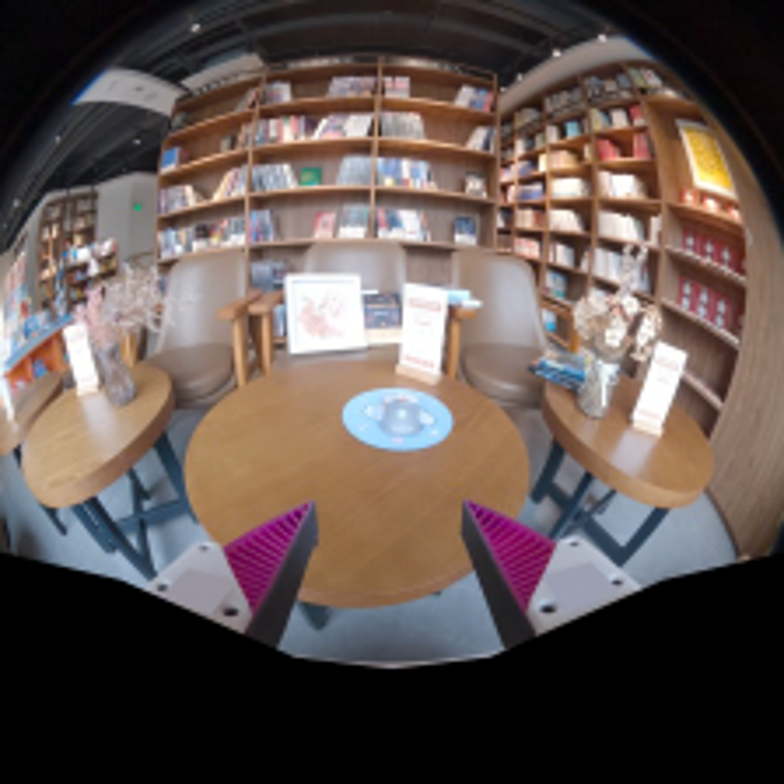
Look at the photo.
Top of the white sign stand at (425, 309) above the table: 0.19 metres.
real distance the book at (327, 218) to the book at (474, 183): 1.10 metres.
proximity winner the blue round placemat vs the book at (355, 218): The blue round placemat.
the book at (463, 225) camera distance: 1.97 metres.
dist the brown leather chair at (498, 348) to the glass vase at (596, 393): 0.70 metres.
